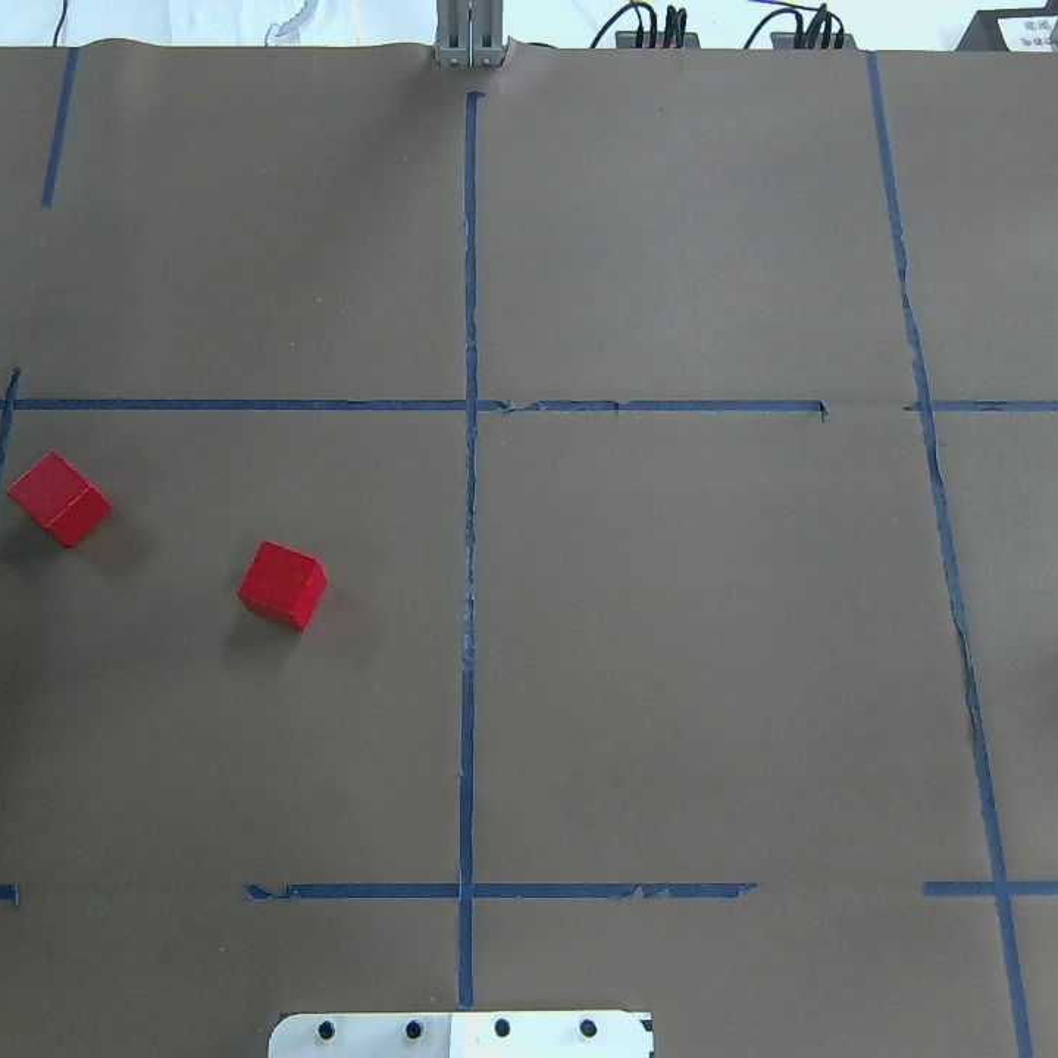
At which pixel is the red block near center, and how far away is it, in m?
(282, 584), 0.786 m
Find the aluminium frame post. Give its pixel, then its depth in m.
(468, 34), 0.993 m
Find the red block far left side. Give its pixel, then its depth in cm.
(71, 507), 81.6 cm
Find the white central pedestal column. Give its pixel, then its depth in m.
(337, 1033), 0.711 m
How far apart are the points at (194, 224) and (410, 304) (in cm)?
22.3
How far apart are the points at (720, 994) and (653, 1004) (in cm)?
4.9
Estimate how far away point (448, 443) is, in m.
0.886
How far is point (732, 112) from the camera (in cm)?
101.5
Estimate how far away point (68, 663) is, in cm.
81.8
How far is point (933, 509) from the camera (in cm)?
86.4
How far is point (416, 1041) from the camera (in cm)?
70.8
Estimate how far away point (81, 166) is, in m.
0.978
